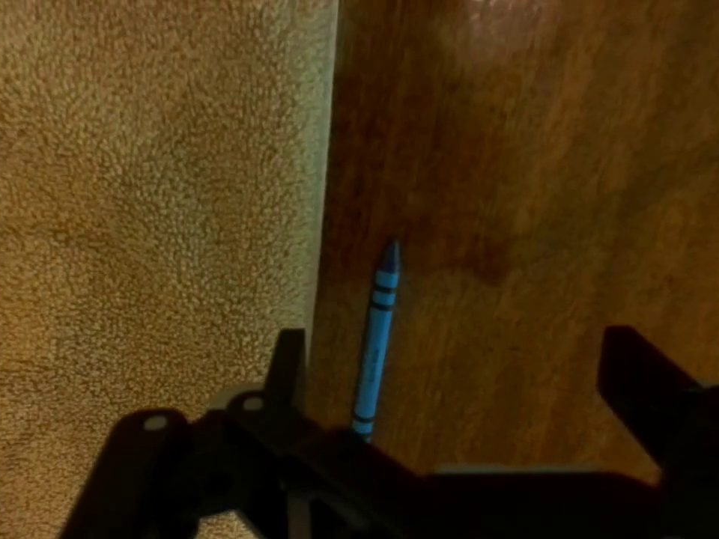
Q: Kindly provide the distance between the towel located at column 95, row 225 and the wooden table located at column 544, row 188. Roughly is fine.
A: Around 15 cm.
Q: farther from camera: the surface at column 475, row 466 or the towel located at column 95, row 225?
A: The surface at column 475, row 466.
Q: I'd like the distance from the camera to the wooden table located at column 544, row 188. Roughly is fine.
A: Around 19 cm.
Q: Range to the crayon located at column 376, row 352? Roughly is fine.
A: Around 20 cm.
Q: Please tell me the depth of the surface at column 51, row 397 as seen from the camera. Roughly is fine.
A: Around 19 cm.
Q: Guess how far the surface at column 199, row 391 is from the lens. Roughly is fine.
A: Around 20 cm.
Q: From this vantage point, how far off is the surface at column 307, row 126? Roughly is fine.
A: Around 18 cm.
